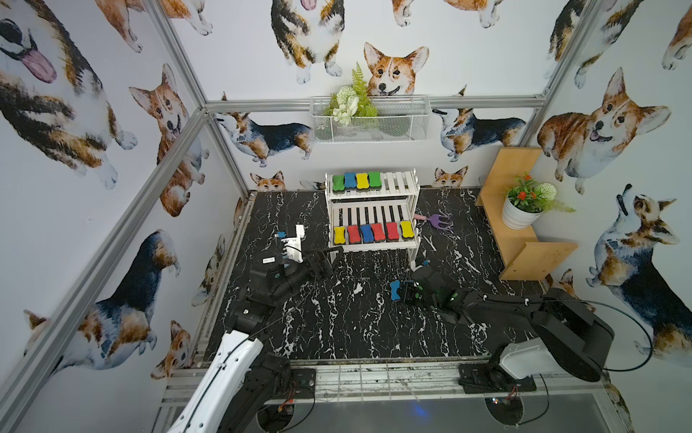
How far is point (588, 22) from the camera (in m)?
0.765
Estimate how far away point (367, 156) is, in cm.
114.4
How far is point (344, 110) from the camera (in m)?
0.817
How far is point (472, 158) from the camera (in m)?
1.166
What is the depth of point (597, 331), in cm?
45.9
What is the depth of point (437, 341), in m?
0.826
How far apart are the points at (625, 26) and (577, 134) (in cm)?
27.7
